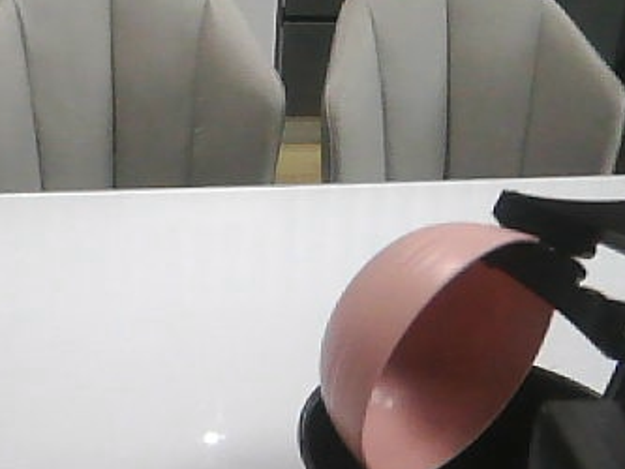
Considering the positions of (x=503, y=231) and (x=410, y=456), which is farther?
(x=410, y=456)

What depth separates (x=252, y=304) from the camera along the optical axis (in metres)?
0.729

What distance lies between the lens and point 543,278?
0.397m

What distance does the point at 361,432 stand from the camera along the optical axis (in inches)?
15.12

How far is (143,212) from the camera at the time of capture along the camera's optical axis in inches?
34.92

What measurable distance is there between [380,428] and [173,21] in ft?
3.307

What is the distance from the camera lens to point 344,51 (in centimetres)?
134.6

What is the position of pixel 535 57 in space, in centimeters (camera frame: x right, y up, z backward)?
(34.0, 27.1, -143.4)

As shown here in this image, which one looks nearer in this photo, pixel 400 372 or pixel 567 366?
pixel 400 372

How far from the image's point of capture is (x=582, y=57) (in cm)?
140.4

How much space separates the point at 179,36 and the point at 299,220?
0.541 m

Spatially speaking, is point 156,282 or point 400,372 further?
point 156,282

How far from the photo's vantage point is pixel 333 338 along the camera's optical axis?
39.4 centimetres

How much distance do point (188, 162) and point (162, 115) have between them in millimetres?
79

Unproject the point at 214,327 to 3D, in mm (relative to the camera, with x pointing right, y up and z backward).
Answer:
(-74, -70, -694)

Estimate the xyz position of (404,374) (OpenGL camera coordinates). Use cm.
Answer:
(4.5, -6.9, -45.7)

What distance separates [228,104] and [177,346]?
0.705 m

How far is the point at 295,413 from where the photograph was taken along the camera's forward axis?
59.4 centimetres

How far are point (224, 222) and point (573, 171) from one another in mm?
729

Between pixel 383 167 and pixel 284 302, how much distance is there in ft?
2.321

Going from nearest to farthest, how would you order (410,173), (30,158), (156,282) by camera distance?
(156,282) < (30,158) < (410,173)

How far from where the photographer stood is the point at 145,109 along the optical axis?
1343 mm

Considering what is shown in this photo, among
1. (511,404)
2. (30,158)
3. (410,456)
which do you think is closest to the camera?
(410,456)
